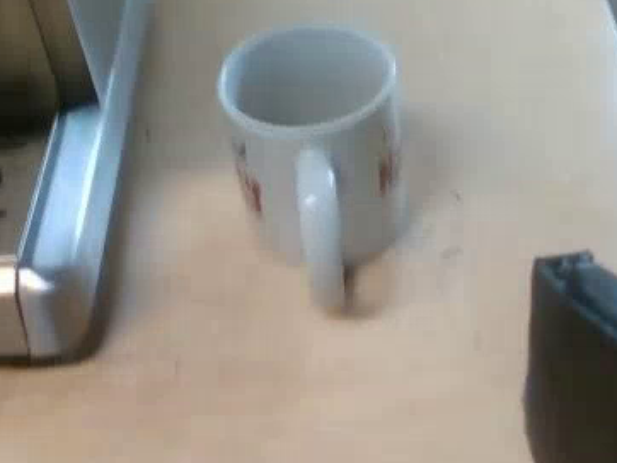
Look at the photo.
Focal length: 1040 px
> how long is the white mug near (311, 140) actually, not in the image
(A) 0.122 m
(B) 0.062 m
A
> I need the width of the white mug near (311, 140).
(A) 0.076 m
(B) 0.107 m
A
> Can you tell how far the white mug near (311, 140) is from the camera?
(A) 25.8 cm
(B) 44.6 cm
B
